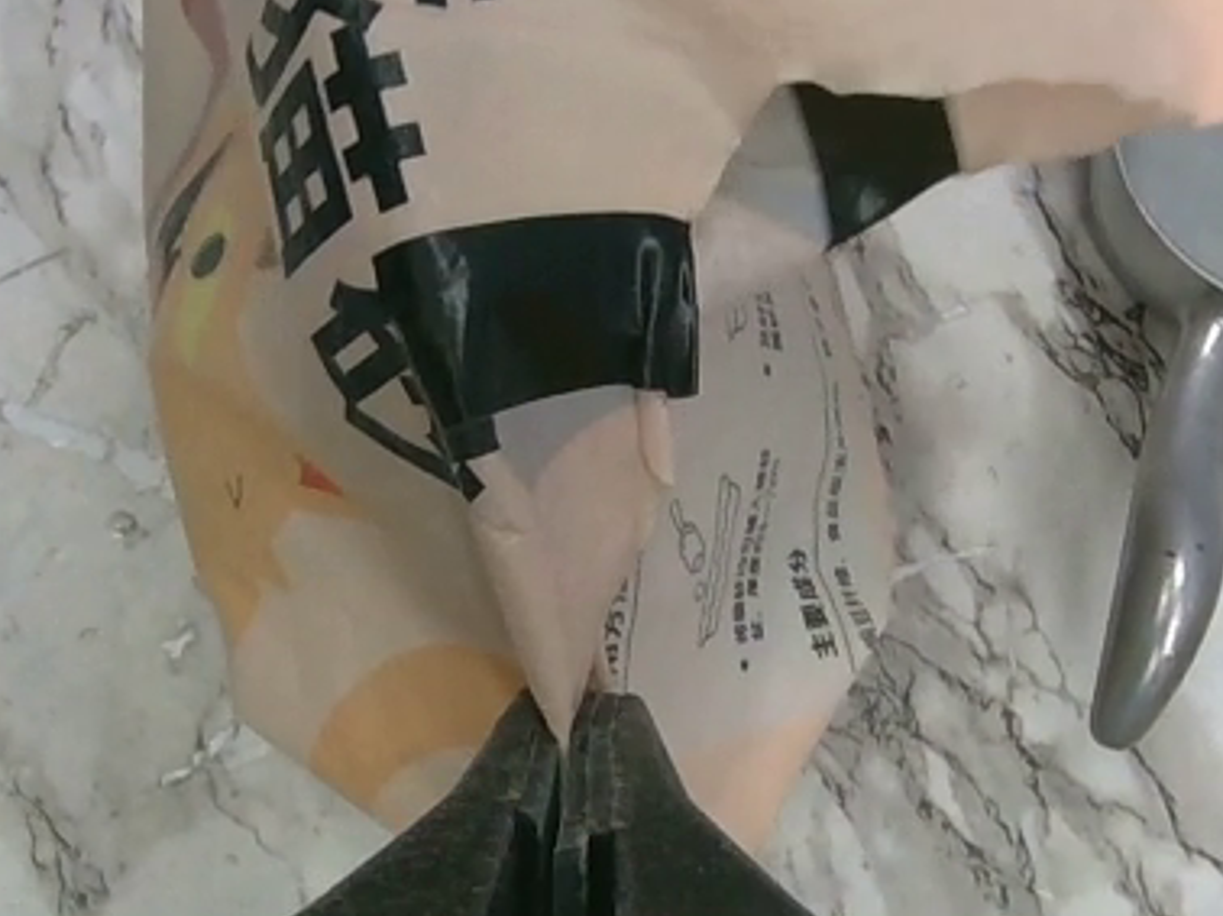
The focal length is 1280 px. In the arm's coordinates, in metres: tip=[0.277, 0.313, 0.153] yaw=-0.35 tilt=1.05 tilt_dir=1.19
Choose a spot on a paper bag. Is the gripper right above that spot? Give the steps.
Paper bag: at (516, 419)
Going straight down, the gripper lands at: (569, 744)
Offset right in the image ≈ -0.006 m
Offset up in the image ≈ 0.028 m
Image right, in the arm's axes = (cos(yaw), sin(yaw)) = (cos(-0.35), sin(-0.35)) = (0.939, -0.343)
Image up, in the arm's axes = (-sin(yaw), cos(yaw)) = (0.343, 0.939)
Move = offset right × image right + offset up × image up = -0.006 × (0.939, -0.343) + 0.028 × (0.343, 0.939) = (0.004, 0.028) m
Goal = tip + move = (0.277, 0.313) + (0.004, 0.028) = (0.281, 0.341) m
Distance to move = √(0.004² + 0.028²) = 0.028 m
Lined up (within 0.02 m)? 0.028 ≥ 0.02, so no
